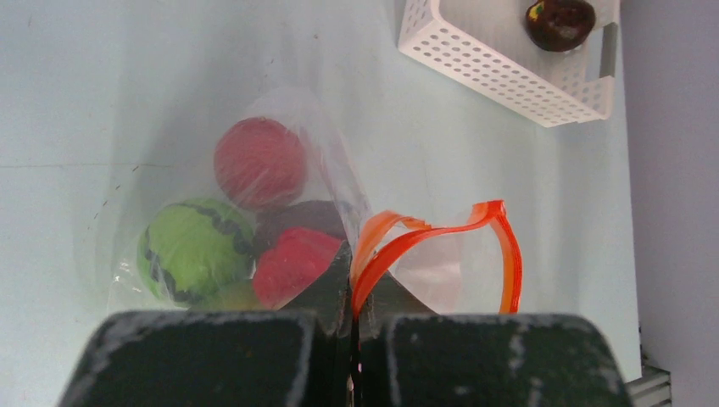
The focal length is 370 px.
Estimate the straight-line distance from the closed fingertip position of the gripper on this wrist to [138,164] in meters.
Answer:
0.240

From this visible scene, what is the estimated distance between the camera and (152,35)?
1.013ft

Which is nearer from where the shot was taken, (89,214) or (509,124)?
(89,214)

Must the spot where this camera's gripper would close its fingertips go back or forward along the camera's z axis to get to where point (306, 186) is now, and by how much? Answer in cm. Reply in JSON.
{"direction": "forward", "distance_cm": 20.1}

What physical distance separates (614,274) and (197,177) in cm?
63.2

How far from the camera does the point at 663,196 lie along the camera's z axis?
63.8 cm

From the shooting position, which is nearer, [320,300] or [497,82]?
[320,300]

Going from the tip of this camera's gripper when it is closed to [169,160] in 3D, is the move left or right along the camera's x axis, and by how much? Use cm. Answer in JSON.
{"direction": "left", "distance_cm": 16.2}

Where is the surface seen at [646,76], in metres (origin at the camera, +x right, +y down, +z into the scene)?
(0.517, -0.231, 0.657)

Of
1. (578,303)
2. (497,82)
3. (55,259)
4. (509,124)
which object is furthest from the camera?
(578,303)

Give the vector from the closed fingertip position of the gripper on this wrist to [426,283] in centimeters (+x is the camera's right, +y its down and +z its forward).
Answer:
(7.3, 7.0, 25.9)

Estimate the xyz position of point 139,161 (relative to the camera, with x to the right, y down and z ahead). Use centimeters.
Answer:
(-18.3, -3.5, 29.7)

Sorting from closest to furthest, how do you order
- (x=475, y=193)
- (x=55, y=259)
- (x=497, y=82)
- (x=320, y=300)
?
(x=320, y=300), (x=55, y=259), (x=497, y=82), (x=475, y=193)

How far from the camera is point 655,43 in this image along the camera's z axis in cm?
64.5

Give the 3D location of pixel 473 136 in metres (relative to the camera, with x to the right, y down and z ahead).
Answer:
(0.143, -0.086, 0.467)

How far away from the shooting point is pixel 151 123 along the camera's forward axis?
0.303 metres

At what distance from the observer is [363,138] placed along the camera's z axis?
0.394m

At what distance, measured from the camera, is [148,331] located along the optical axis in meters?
0.033

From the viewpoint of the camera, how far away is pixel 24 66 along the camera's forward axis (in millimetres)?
269

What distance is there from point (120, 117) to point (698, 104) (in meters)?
0.813

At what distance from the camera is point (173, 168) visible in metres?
0.309

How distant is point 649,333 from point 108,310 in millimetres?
831

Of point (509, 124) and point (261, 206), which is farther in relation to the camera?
point (509, 124)

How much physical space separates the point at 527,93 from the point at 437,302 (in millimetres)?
274

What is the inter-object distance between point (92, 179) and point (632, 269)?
0.757 m

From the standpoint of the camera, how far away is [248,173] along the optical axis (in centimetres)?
32.2

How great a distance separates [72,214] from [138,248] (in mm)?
53
